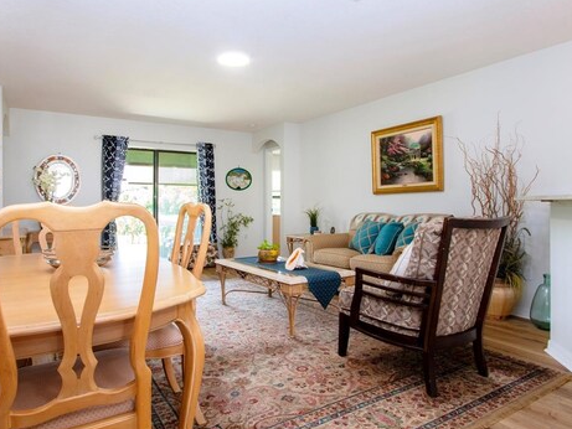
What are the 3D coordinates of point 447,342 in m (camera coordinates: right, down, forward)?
(0.89, 0.71, 2.16)

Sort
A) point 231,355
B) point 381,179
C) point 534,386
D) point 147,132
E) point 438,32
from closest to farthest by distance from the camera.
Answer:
1. point 534,386
2. point 231,355
3. point 438,32
4. point 381,179
5. point 147,132

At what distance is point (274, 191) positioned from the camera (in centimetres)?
756

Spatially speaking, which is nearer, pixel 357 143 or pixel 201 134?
pixel 357 143

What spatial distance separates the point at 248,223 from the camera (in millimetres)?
6715

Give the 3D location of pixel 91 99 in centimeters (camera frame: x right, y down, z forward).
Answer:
(-245, -144, 463)

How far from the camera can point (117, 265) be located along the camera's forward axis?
74.5 inches

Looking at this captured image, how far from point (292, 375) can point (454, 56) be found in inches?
124

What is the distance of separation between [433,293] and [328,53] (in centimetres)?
234

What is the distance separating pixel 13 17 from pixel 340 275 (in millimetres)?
3122

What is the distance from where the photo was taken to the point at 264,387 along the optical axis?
214cm

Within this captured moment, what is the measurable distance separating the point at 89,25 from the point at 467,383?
348cm

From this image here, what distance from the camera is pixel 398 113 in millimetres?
4746

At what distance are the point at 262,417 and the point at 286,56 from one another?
114 inches

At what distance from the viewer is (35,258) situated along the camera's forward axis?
7.00 feet

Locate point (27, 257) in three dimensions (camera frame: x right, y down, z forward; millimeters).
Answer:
(-1552, 257, 2196)

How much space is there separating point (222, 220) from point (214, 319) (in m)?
3.26

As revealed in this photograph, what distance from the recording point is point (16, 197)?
498cm

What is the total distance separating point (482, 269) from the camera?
7.41 ft

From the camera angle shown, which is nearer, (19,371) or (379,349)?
(19,371)

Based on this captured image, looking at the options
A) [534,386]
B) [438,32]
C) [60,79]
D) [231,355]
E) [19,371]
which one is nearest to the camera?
[19,371]

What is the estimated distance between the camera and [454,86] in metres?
4.18

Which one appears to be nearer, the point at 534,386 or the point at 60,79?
the point at 534,386
